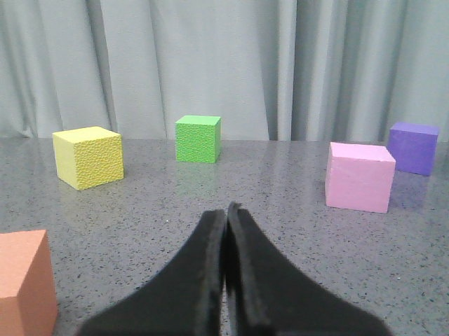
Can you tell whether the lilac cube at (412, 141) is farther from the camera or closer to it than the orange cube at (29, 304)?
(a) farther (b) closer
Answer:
(a)
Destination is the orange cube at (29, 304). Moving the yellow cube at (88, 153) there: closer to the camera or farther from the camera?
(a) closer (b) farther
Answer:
(a)
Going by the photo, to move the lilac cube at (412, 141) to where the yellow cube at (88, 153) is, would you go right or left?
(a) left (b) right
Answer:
(a)
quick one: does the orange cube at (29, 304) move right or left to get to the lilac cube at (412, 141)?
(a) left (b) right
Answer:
(b)
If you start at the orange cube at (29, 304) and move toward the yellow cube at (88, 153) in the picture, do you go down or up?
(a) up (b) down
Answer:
(a)
